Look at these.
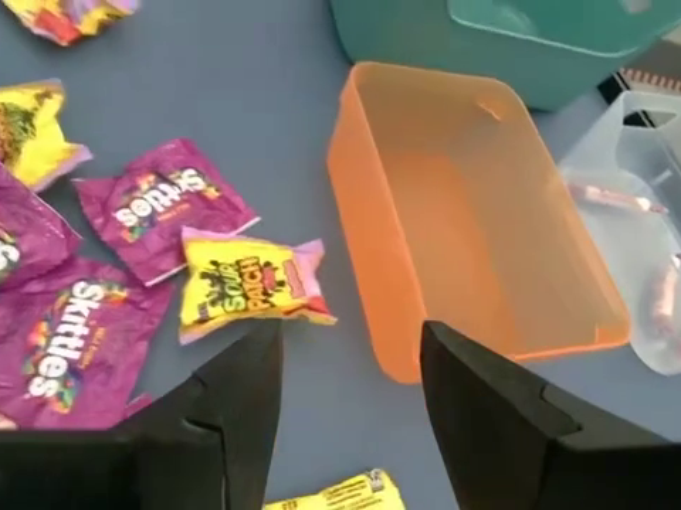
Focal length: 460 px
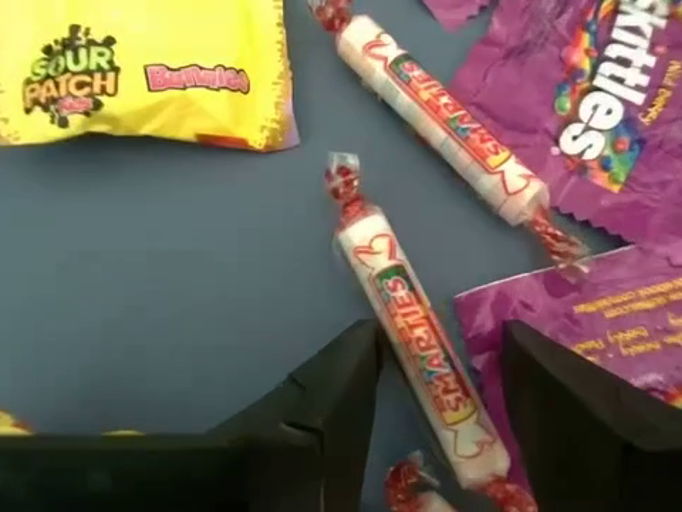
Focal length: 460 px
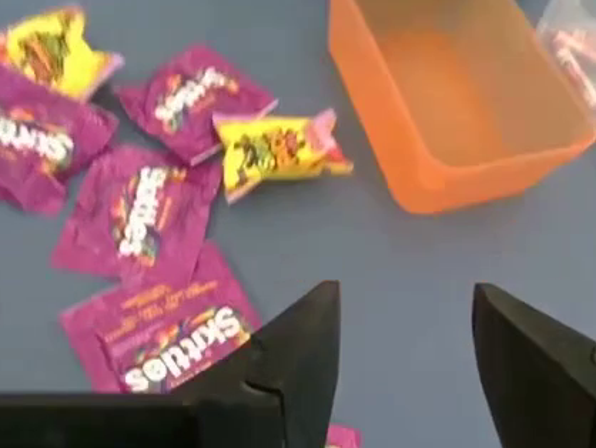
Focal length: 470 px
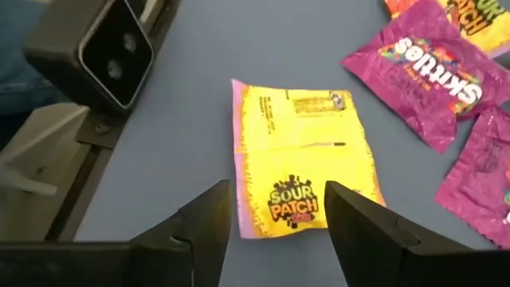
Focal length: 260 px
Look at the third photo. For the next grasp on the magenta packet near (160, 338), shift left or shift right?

left

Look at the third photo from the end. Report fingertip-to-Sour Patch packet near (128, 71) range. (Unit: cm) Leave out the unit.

9.4

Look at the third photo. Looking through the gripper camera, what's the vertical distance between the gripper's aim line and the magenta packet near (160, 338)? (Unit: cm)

down by 8.1

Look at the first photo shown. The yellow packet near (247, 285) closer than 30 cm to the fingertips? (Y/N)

Y.

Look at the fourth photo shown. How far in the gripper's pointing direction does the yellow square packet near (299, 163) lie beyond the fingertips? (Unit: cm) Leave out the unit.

2.3

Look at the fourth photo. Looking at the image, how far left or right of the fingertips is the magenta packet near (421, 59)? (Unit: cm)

right by 9.1

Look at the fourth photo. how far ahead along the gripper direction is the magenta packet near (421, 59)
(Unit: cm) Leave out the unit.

7.2

